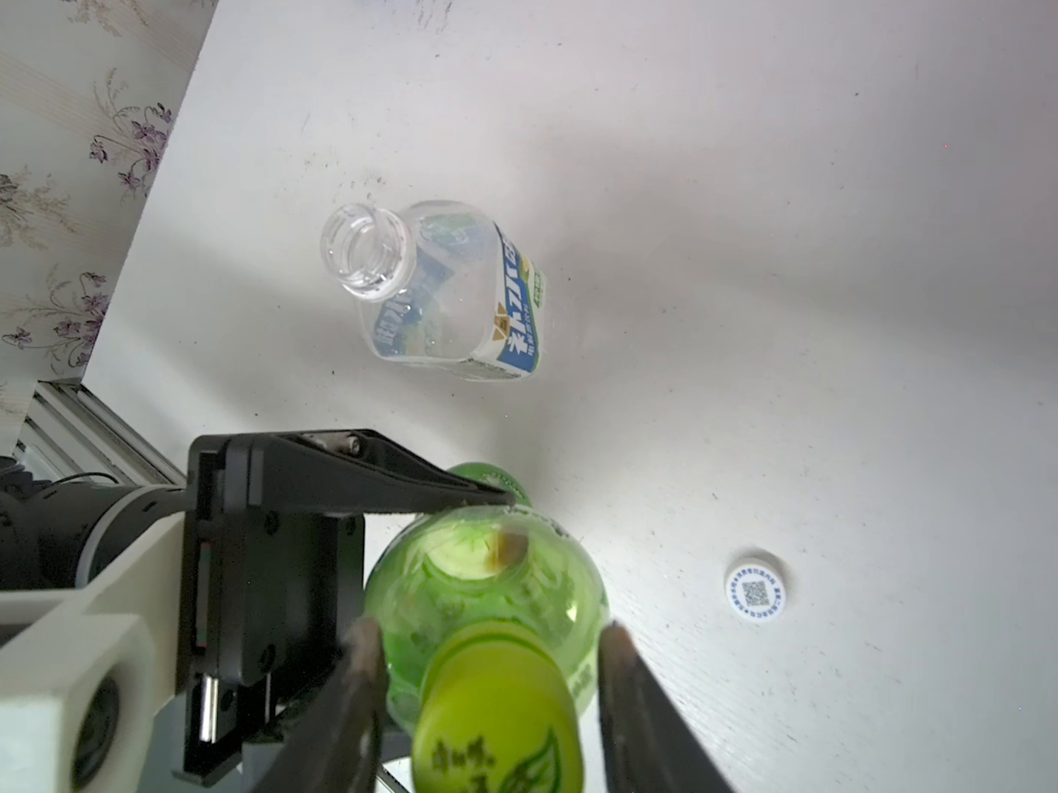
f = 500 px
Does a 0.07 meters opening suffice to grasp the white cap seen at (756, 593) across its width?
Answer: yes
Range to the white cap seen at (756, 593)?
Answer: approximately 0.278 meters
I'd like the distance from the camera to the yellow-green cap seen at (498, 730).
Answer: approximately 0.072 meters
